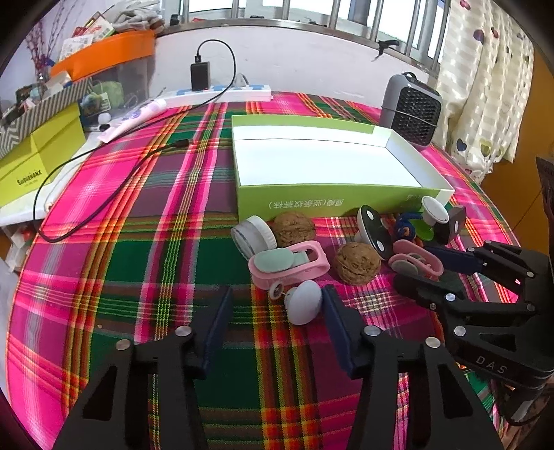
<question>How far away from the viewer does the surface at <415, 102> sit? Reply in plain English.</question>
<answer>I'd say 24.5 cm.</answer>
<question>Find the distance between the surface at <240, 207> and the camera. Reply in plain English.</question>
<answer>About 14.5 cm from the camera.</answer>
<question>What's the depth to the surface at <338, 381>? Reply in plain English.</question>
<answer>Its depth is about 9.5 cm.</answer>
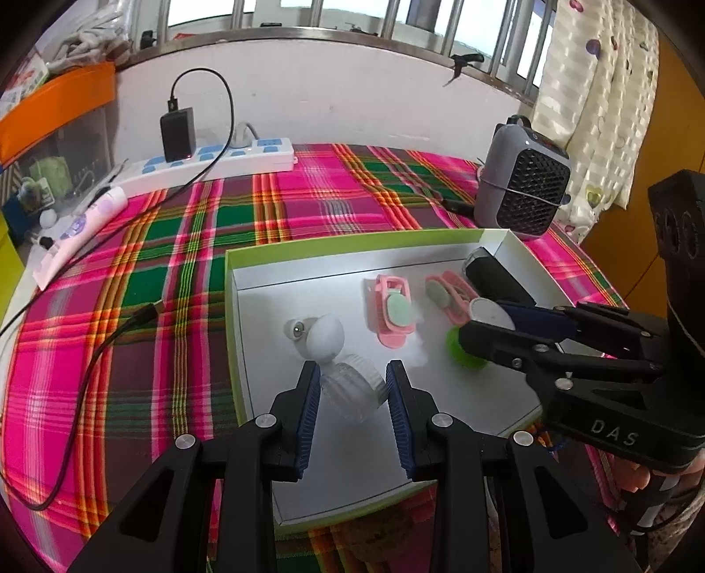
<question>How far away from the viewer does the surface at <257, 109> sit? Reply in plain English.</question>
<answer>I'd say 37.3 cm.</answer>
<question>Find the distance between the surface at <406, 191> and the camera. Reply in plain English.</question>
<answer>About 31.3 cm from the camera.</answer>
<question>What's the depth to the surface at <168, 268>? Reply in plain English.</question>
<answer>Its depth is about 17.5 cm.</answer>
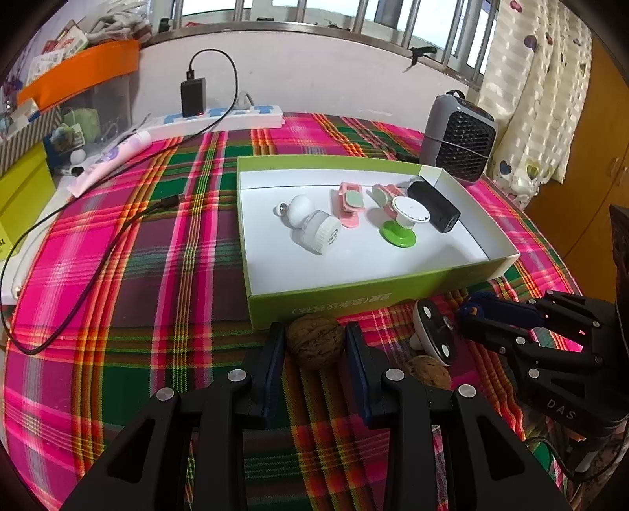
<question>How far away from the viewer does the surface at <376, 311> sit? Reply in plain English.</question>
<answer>I'd say 14.9 cm.</answer>
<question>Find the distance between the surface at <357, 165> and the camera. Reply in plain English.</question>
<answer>About 22.4 cm from the camera.</answer>
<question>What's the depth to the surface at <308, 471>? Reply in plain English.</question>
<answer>Its depth is about 8.6 cm.</answer>
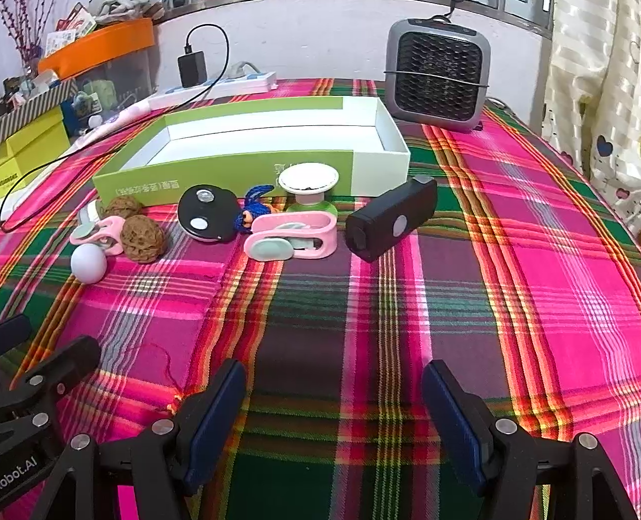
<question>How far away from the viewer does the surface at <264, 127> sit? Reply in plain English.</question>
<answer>I'd say 30.8 cm.</answer>
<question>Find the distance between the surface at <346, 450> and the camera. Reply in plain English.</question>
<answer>About 9.5 cm from the camera.</answer>
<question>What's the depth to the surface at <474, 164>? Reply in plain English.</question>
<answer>Its depth is about 25.5 cm.</answer>
